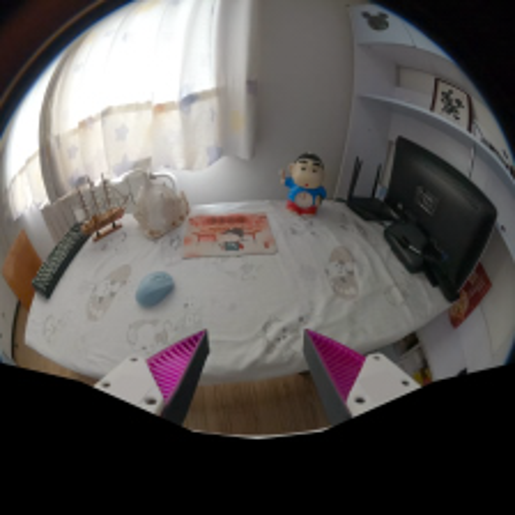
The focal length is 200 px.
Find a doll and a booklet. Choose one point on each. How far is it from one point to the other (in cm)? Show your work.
Doll: at (306, 182), depth ≈ 59.2 cm
Booklet: at (228, 233), depth ≈ 59.5 cm
Gap across the image ≈ 29.1 cm
Depth gap = 59.5 - 59.2 = 0.3 cm
Total distance = √(gap across the image² + depth gap²) = √(29.1² + 0.3²) = 29.1 cm
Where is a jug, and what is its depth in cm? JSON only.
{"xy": [152, 203], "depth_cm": 51.3}
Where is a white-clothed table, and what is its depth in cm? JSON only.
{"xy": [254, 300], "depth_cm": 43.4}
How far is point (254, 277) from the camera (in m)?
0.48
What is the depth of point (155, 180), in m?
0.77
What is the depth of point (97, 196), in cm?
46.2
